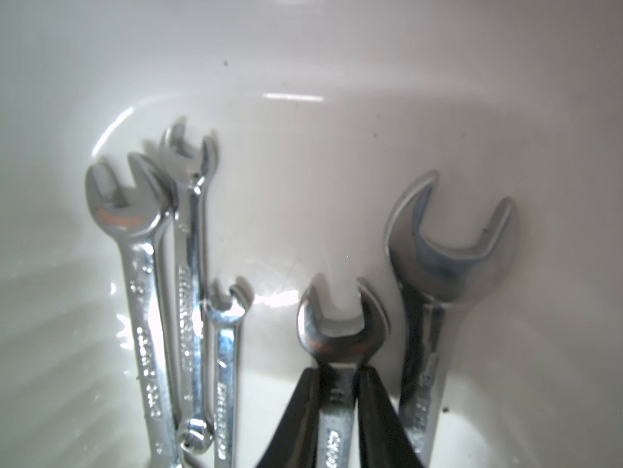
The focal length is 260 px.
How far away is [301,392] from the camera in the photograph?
3.16 inches

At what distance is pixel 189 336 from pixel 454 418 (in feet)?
0.323

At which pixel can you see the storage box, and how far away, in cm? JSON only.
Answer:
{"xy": [362, 61], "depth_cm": 6.5}

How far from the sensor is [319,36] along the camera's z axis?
0.065 m

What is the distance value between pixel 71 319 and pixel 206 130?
0.253 feet

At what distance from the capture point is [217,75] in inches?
2.82

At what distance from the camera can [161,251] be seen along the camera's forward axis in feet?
0.296

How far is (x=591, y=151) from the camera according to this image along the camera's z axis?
0.061 m

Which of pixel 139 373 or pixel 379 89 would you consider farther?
pixel 139 373

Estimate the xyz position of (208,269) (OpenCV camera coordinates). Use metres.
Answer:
(-0.034, 0.011, 0.091)

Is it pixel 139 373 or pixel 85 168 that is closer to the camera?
pixel 85 168

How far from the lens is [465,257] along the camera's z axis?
2.85 inches

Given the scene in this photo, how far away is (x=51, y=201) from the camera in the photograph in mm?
85

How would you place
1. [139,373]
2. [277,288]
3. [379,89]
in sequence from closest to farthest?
1. [379,89]
2. [277,288]
3. [139,373]

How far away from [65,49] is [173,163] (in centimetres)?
3.8

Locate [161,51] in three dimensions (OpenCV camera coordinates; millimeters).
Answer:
(-39, -44, 72)

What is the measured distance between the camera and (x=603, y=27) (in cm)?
5.4

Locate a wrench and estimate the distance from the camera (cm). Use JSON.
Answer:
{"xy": [340, 324], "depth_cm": 8.4}

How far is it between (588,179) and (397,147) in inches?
1.99
